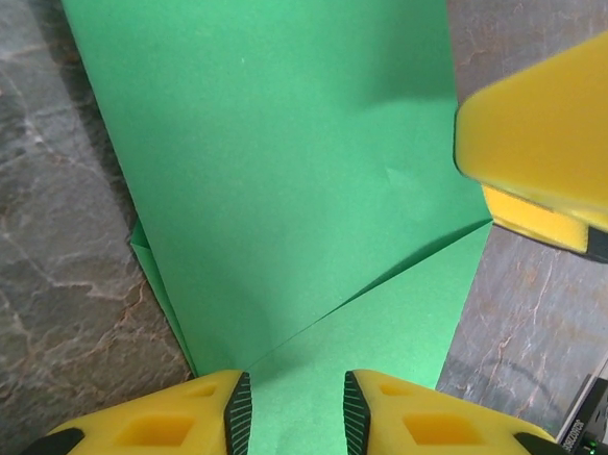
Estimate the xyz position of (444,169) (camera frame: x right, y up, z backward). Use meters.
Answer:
(0.043, 0.018, -0.127)

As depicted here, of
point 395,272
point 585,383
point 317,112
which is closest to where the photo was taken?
point 317,112

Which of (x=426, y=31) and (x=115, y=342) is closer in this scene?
(x=115, y=342)

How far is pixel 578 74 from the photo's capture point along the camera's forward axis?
0.212ft

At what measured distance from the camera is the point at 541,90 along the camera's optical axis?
6.9 centimetres

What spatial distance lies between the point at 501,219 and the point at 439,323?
0.042 metres

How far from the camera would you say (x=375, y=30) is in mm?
103

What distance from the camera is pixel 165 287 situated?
78 mm

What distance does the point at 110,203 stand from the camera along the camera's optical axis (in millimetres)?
70

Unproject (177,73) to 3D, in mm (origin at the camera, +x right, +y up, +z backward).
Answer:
(-22, 27, -70)

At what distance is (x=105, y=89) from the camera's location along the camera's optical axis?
0.213 feet

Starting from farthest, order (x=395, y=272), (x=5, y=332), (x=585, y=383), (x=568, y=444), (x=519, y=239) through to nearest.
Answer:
(x=585, y=383) > (x=568, y=444) > (x=519, y=239) > (x=395, y=272) > (x=5, y=332)

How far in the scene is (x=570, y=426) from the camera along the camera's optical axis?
352 millimetres

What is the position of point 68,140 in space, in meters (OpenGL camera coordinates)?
(-0.038, 0.014, -0.064)

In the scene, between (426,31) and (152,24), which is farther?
(426,31)

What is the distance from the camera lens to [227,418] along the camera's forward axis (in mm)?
71

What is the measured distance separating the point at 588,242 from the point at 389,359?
71 millimetres

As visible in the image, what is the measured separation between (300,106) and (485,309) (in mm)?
145

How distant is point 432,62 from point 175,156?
86 mm

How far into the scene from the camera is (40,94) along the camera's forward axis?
61mm

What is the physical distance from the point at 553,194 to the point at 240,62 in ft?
0.197

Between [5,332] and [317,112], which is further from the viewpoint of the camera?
[317,112]

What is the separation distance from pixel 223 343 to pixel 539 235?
10.1 centimetres
